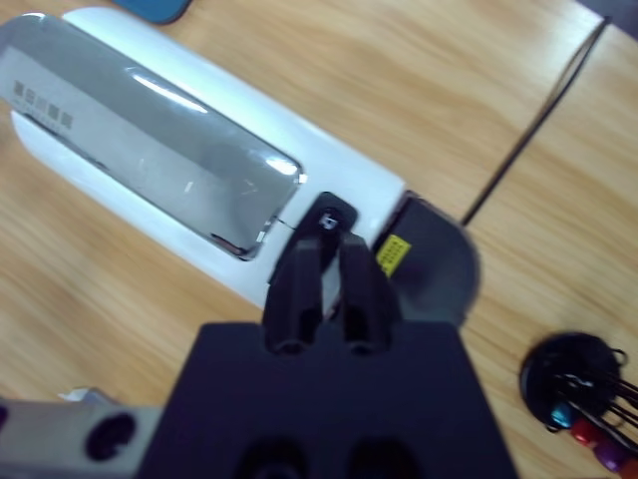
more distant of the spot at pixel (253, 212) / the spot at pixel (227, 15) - the spot at pixel (227, 15)
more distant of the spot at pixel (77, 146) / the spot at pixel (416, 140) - the spot at pixel (416, 140)
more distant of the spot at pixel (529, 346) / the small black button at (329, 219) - the spot at pixel (529, 346)
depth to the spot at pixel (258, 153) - 12.7 centimetres
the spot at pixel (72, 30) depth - 13.4 centimetres
